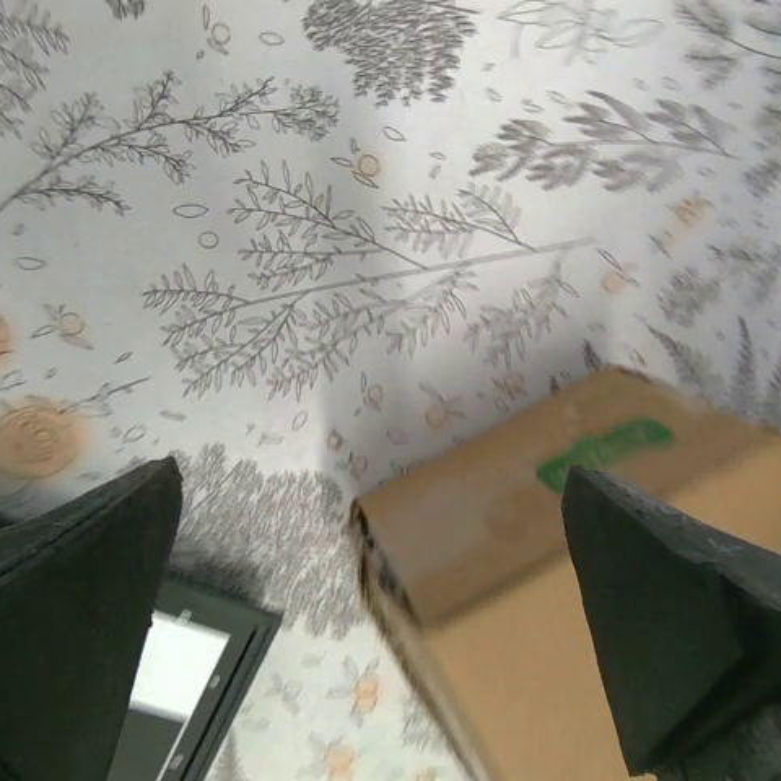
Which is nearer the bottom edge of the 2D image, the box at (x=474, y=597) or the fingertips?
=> The box at (x=474, y=597).
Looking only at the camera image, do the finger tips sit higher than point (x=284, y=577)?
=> Yes.
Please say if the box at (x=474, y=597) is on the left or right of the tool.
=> Right.
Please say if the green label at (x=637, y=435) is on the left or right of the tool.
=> Right.
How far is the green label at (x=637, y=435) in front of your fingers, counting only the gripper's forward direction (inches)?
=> Roughly 2.1in.
